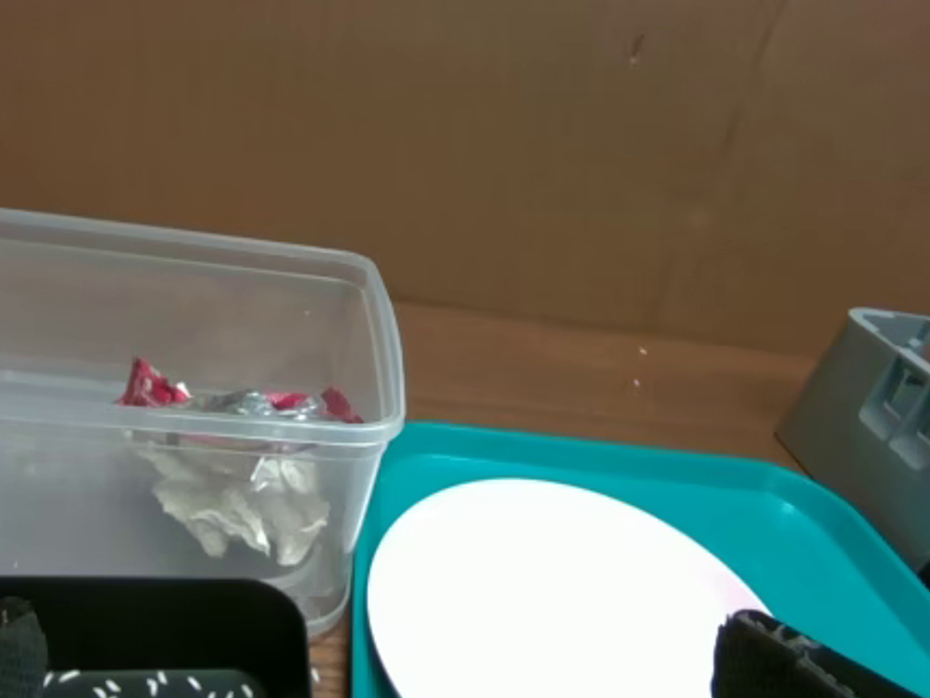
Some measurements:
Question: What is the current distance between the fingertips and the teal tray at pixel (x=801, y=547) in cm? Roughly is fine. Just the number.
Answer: 40

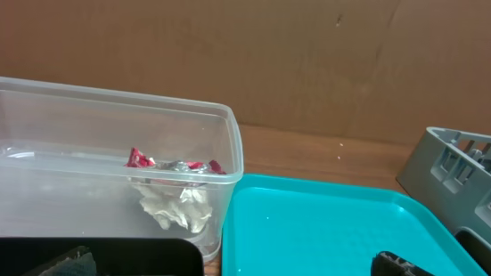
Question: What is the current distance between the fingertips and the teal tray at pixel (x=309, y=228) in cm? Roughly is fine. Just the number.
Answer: 29

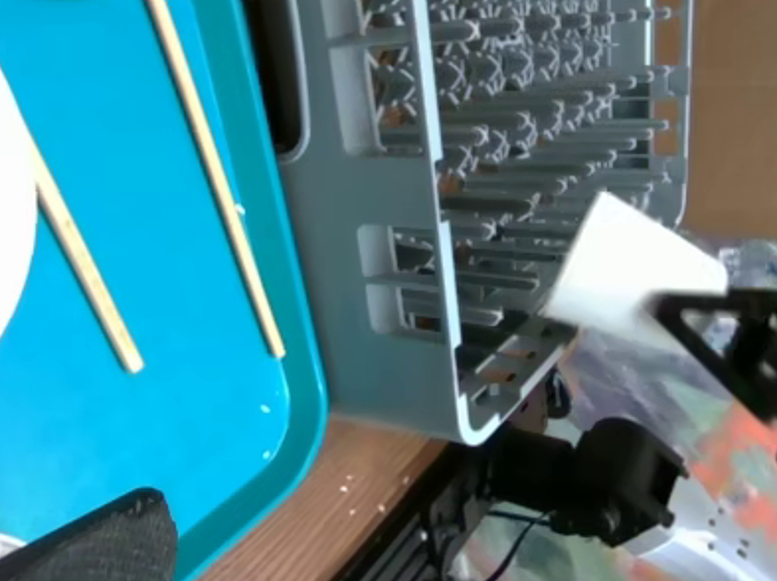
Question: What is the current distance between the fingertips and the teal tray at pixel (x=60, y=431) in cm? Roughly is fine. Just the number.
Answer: 24

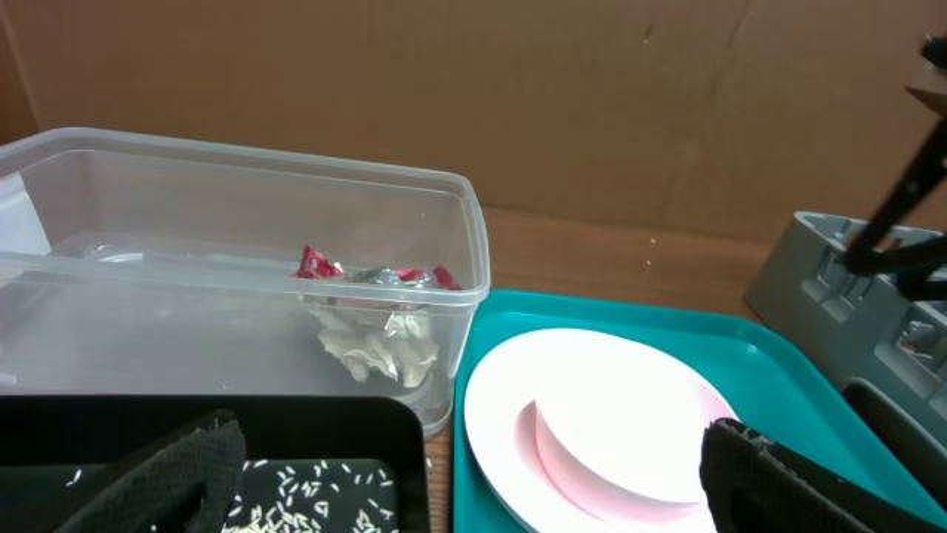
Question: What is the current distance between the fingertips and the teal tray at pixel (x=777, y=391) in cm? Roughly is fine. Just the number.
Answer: 39

